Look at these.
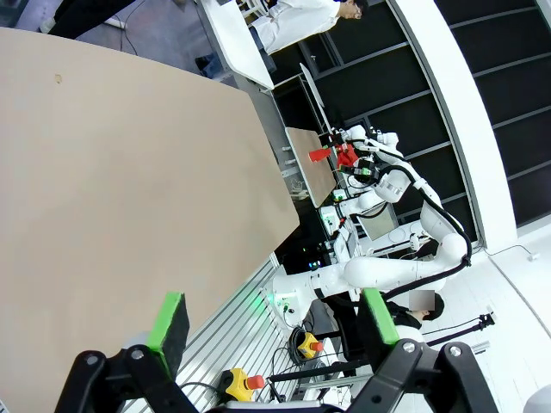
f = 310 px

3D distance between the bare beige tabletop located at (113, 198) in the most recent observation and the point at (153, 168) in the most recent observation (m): 0.133
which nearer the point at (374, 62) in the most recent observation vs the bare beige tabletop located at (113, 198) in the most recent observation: bare beige tabletop located at (113, 198) in the most recent observation
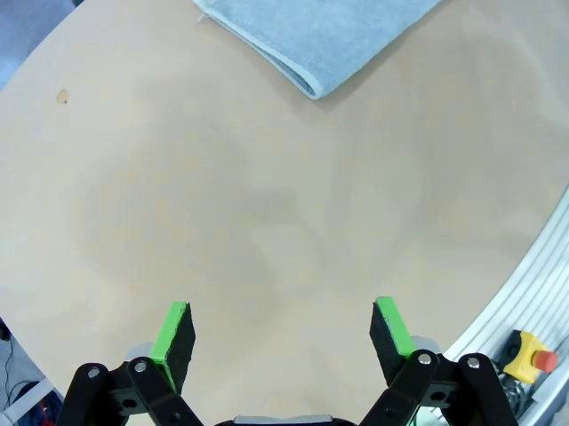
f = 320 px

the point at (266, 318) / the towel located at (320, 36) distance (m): 0.287
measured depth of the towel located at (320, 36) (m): 0.295
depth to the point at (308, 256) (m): 0.297
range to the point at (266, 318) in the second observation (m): 0.296
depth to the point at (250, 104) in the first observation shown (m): 1.209
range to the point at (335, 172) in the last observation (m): 0.298
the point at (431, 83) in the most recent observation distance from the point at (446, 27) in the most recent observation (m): 0.090
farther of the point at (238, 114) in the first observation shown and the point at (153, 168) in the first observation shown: point at (238, 114) in the first observation shown
